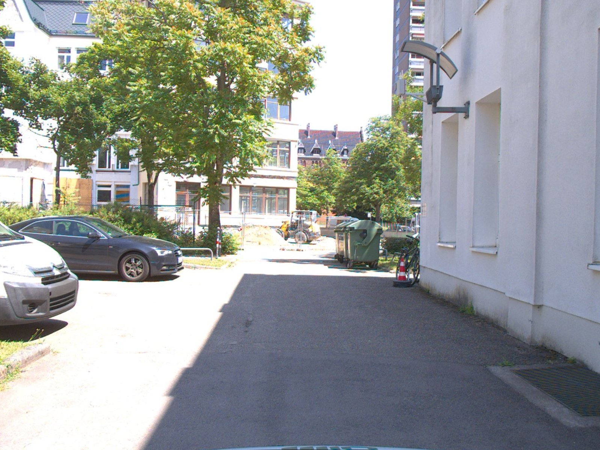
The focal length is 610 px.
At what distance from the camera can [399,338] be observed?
302 inches

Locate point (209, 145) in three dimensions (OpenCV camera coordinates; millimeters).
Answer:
(-3388, -2848, 22631)

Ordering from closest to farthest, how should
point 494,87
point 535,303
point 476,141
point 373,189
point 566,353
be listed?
1. point 566,353
2. point 535,303
3. point 494,87
4. point 476,141
5. point 373,189

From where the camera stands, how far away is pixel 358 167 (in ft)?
216

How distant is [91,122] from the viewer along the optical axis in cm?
2402

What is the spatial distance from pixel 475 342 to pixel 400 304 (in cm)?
324

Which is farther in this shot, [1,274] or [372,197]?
[372,197]

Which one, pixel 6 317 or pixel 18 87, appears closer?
pixel 6 317

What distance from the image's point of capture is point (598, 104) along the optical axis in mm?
6111

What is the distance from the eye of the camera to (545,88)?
7187 mm

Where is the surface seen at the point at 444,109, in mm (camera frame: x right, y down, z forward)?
(2430, -1853, 10193)

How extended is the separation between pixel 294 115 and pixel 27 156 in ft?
77.5

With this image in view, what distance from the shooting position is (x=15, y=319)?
22.7 ft

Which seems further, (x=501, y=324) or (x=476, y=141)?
(x=476, y=141)

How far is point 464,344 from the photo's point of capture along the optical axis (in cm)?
722

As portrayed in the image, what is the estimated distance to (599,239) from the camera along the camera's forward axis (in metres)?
6.06

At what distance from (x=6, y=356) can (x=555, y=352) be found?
5779mm

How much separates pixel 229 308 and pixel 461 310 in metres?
3.86

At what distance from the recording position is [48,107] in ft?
71.8

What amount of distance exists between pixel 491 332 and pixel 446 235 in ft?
12.7

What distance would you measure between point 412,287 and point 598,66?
783 centimetres

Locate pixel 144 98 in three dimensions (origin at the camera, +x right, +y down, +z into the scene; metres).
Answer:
(-5.82, -4.50, 22.59)

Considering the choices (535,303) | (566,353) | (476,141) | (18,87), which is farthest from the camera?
(18,87)
